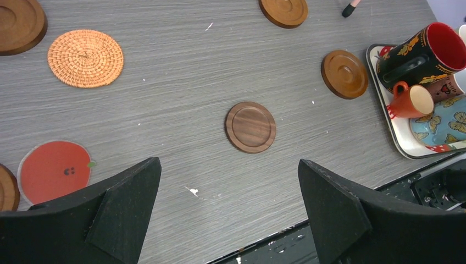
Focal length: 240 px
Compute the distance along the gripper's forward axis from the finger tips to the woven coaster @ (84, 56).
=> ~22.8 cm.
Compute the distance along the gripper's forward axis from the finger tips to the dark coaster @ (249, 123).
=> ~18.5 cm.
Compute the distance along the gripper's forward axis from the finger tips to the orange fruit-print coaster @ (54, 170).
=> ~7.6 cm.
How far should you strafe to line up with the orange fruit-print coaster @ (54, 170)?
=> Left: 22.7 cm.
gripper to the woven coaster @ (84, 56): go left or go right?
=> Left.
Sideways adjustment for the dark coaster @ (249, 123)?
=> Right: 3.2 cm.
